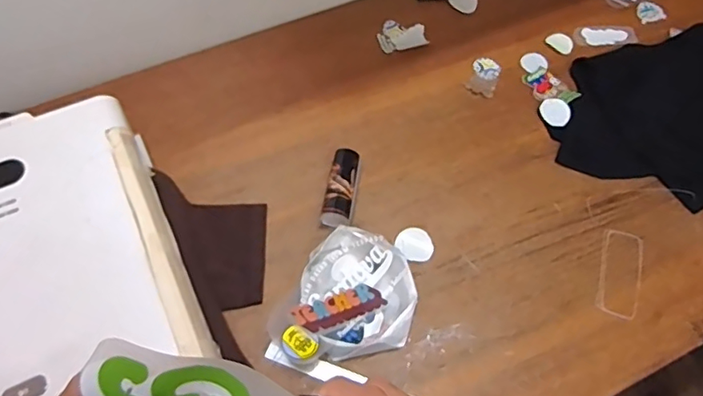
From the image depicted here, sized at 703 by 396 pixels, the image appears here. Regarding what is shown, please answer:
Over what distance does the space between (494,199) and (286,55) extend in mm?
496

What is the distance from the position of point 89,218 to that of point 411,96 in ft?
2.02

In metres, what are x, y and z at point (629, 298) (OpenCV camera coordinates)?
(0.446, 0.161, 0.860)

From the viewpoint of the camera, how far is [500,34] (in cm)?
113.6

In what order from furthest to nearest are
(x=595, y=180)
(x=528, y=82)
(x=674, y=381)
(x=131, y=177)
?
(x=674, y=381)
(x=528, y=82)
(x=595, y=180)
(x=131, y=177)

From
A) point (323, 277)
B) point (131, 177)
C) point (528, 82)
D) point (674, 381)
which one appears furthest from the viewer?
point (674, 381)

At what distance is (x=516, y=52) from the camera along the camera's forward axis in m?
1.11

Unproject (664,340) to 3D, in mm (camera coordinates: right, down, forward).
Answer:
(482, 219, 827)

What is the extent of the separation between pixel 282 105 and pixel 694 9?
92.2 centimetres

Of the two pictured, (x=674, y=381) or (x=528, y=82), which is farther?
(x=674, y=381)

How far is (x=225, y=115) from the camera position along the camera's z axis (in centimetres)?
102.1

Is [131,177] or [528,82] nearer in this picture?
[131,177]

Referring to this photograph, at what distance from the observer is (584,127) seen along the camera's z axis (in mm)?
1008

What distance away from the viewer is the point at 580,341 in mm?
828

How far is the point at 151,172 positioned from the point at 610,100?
0.84m

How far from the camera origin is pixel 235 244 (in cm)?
88.6

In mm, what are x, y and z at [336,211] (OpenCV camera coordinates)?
(-25, 22, 891)

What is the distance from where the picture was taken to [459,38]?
1.13 meters

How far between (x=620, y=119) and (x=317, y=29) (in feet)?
2.04

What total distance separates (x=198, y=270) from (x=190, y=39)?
51.0 centimetres

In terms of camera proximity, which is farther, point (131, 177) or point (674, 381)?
point (674, 381)

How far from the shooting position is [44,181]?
2.420ft

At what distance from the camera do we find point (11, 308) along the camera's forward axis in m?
0.66
